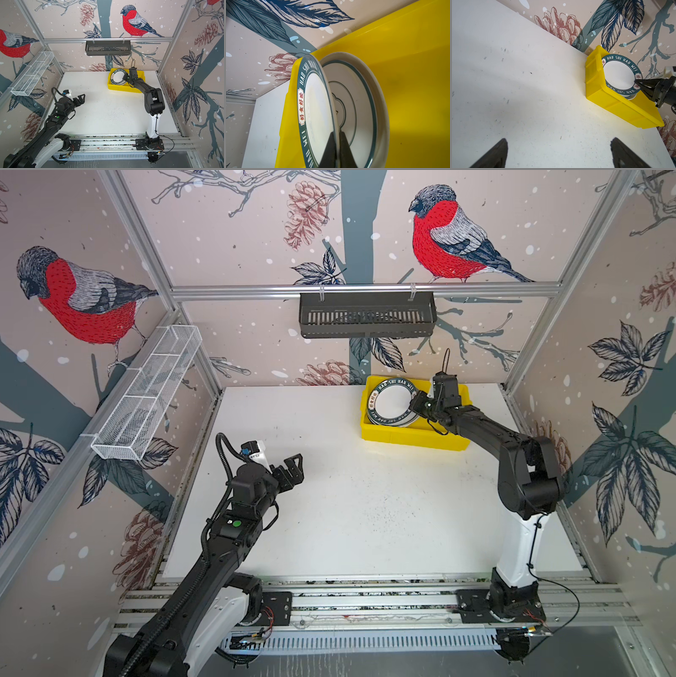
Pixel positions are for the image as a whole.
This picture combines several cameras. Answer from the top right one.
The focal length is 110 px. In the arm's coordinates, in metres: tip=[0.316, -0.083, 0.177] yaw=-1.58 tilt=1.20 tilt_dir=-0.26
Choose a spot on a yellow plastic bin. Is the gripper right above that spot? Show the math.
Yellow plastic bin: pixel (621, 108)
Going straight down, the gripper lands at: (512, 159)
Error right in the picture ≈ 0.349 m
Error up in the picture ≈ 0.158 m
Picture right, in the arm's axes = (cos(yaw), sin(yaw)) = (cos(-1.58), sin(-1.58)) = (-0.009, -1.000)
Picture up, in the arm's axes = (-sin(yaw), cos(yaw)) = (1.000, -0.009)
Move = error right * picture right + error up * picture up = 0.349 * (-0.009, -1.000) + 0.158 * (1.000, -0.009) = (0.155, -0.350) m
Goal = tip + move = (0.316, -0.083) + (0.155, -0.350) = (0.471, -0.433) m
Distance to move = sqrt(0.155^2 + (-0.350)^2) = 0.383 m
Lined up (within 0.02 m)? 0.383 >= 0.02, so no
